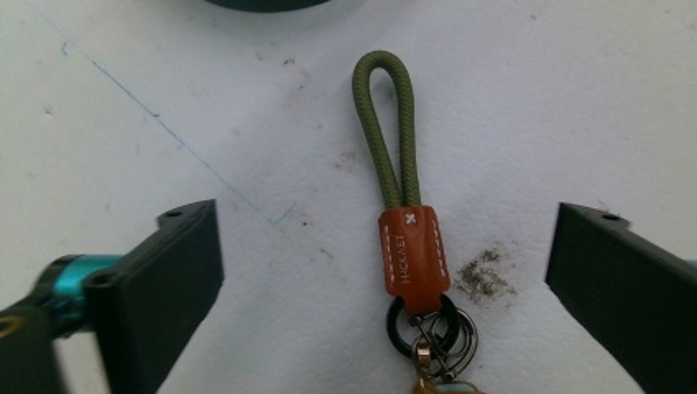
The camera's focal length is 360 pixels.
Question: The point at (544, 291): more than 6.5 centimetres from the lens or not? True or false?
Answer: True.

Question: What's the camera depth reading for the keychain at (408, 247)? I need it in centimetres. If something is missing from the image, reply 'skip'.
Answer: 13.2

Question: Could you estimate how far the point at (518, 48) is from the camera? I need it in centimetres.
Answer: 15.7

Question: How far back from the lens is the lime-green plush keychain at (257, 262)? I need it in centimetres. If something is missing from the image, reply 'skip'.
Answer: skip

